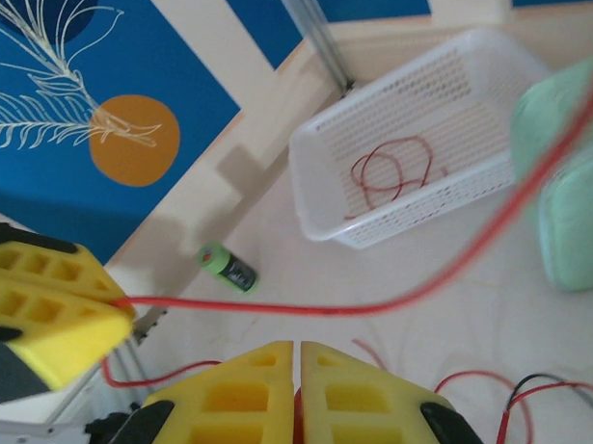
Between the point at x=279, y=389 and the point at x=440, y=231, the one more in the foreground is the point at x=279, y=389.
Between the point at x=111, y=115 and the point at x=203, y=160, the one more in the foreground is the point at x=111, y=115.
Between the point at x=265, y=228 and the point at x=578, y=112, the one more in the foreground is the point at x=578, y=112.
The point at x=47, y=130 lies at roughly 23 inches from the camera.
